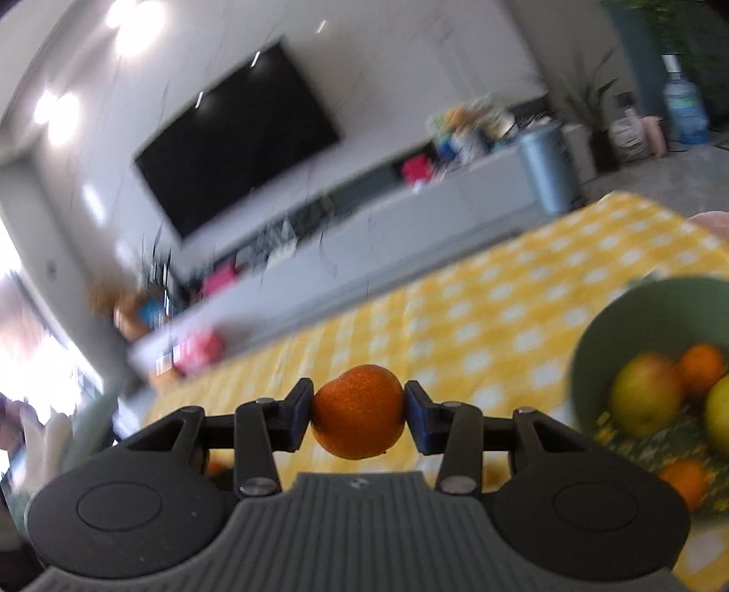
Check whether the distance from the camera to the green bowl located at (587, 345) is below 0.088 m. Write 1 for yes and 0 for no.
0
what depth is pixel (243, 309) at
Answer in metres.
around 1.964 m
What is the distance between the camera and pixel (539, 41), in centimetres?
around 128.2 cm
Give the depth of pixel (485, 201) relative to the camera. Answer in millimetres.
around 1543 mm
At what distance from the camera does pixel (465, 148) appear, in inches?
around 61.4 in
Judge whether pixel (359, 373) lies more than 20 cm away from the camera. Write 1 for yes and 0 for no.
0
